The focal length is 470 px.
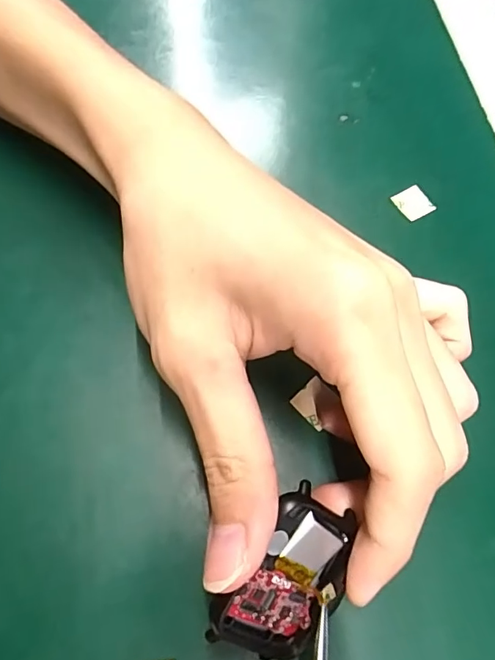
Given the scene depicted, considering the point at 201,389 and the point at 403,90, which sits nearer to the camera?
the point at 201,389

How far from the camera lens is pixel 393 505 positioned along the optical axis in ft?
0.406

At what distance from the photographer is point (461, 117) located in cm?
24.2

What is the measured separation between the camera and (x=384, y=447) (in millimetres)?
121

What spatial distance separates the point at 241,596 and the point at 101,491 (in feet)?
0.196

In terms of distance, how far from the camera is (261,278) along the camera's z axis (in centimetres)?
12.5

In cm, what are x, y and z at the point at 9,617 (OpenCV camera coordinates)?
(-7.2, 8.7, 14.3)

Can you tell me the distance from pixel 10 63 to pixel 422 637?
0.245 meters

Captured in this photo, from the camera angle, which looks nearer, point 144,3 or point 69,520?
point 69,520

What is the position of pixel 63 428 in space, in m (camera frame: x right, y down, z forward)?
(-0.066, 0.035, 0.169)

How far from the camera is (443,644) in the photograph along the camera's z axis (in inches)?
5.82

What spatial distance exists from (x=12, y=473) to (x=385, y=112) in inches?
9.37

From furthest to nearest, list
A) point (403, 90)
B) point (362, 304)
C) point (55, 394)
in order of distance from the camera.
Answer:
point (403, 90), point (55, 394), point (362, 304)

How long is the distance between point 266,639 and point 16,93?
21.0 cm

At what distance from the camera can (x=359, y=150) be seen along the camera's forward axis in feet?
0.759

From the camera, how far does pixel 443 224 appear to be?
0.215 metres

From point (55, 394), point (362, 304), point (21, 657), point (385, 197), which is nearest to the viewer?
point (362, 304)

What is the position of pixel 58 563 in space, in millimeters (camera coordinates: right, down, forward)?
(-60, 74, 150)

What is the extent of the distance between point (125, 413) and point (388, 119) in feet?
0.645

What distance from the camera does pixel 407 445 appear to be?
11.9cm

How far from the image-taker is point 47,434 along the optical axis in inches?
6.62

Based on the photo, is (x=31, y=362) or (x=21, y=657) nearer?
(x=21, y=657)

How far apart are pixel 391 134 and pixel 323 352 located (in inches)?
6.61
